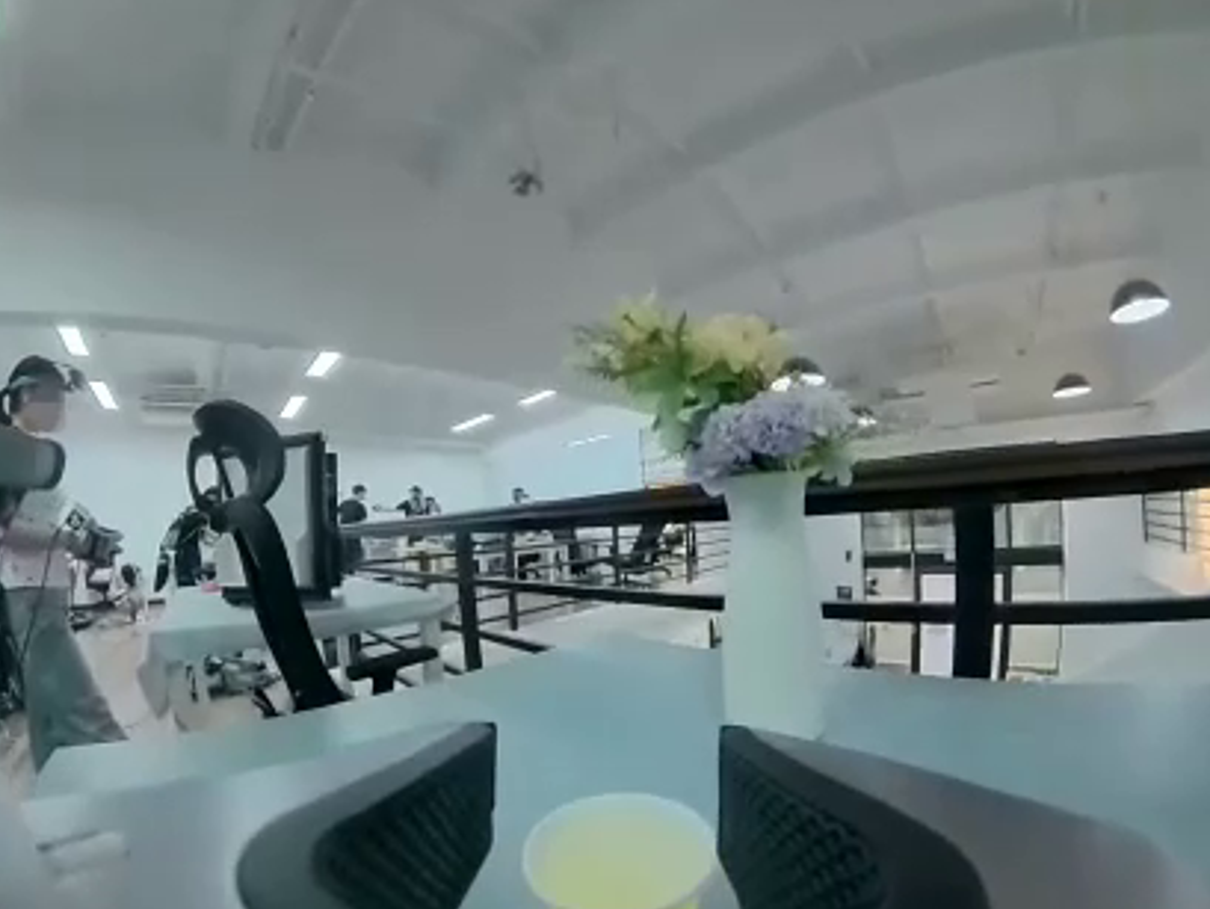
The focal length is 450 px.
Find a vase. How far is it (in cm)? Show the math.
Position in the image: (770, 673)
Edge pixels: (726, 605), (818, 605)
Size in pixels = 818 − 726 = 92 px
True size ≈ 8.1 cm
Distance from the camera = focal length × true size / size in pixels = 450 × 8.1 / 92 = 39.6 cm
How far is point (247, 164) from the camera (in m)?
1.85
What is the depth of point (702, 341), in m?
0.34
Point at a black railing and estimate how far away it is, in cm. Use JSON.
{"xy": [974, 484], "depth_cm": 53.0}
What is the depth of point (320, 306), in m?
2.39
